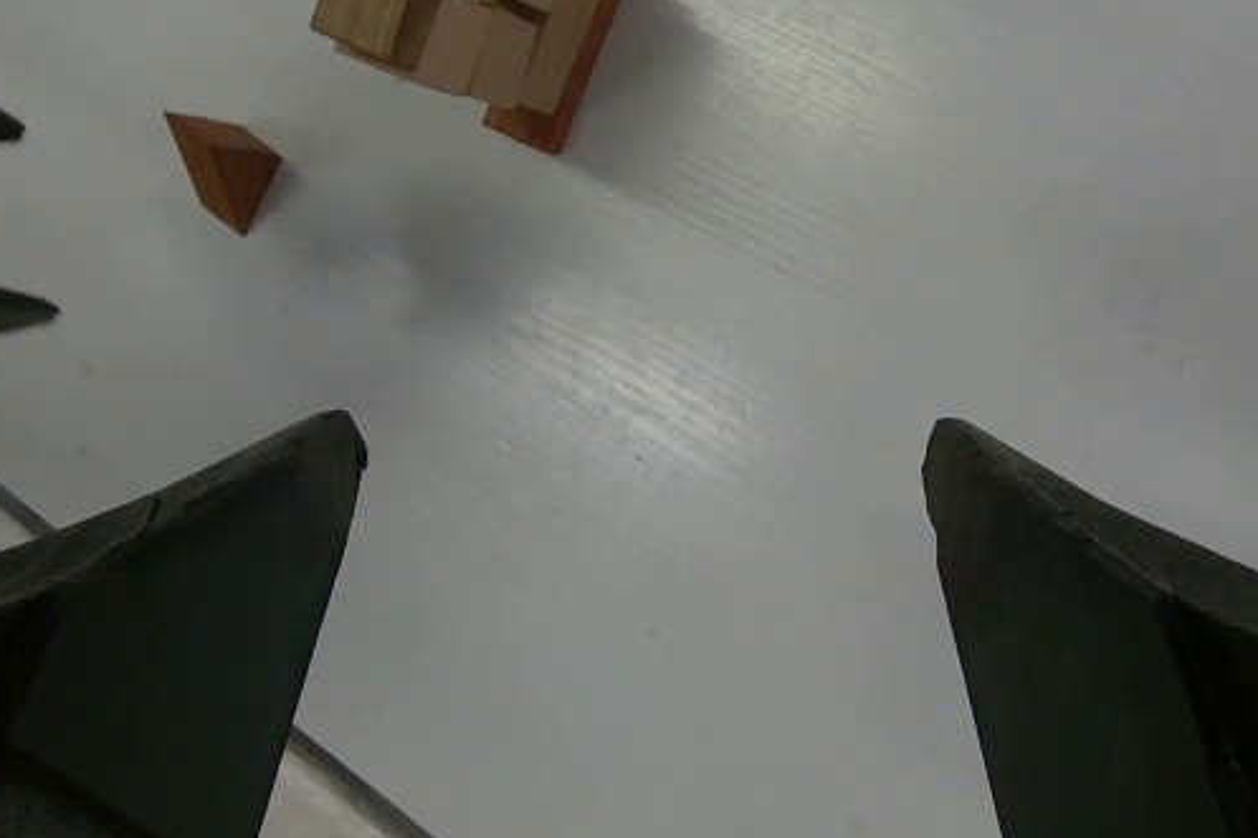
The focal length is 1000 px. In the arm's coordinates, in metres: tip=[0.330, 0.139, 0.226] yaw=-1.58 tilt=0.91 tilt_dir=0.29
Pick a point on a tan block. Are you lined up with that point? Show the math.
Tan block: pixel (565, 29)
Going straight down, the gripper lands at: (880, 355)
Error right in the picture ~ -0.105 m
Error up in the picture ~ 0.115 m
Picture right, in the arm's axes = (cos(yaw), sin(yaw)) = (cos(-1.58), sin(-1.58)) = (-0.009, -1.000)
Picture up, in the arm's axes = (-sin(yaw), cos(yaw)) = (1.000, -0.009)
Move = error right * picture right + error up * picture up = -0.105 * (-0.009, -1.000) + 0.115 * (1.000, -0.009) = (0.116, 0.104) m
Goal = tip + move = (0.330, 0.139) + (0.116, 0.104) = (0.446, 0.243) m
Length of the move = sqrt(0.116**2 + 0.104**2) = 0.156 m
Lined up (within 0.02 m)? 0.156 >= 0.02, so no
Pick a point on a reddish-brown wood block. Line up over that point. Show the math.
Reddish-brown wood block: pixel (229, 160)
Going straight down, the gripper lands at: (880, 355)
Error right in the picture ~ -0.271 m
Error up in the picture ~ 0.079 m
Picture right, in the arm's axes = (cos(yaw), sin(yaw)) = (cos(-1.58), sin(-1.58)) = (-0.009, -1.000)
Picture up, in the arm's axes = (-sin(yaw), cos(yaw)) = (1.000, -0.009)
Move = error right * picture right + error up * picture up = -0.271 * (-0.009, -1.000) + 0.079 * (1.000, -0.009) = (0.081, 0.270) m
Goal = tip + move = (0.330, 0.139) + (0.081, 0.270) = (0.411, 0.409) m
Length of the move = sqrt(0.081**2 + 0.270**2) = 0.282 m
Lined up before moving (within 0.02 m)? 0.282 >= 0.02, so no
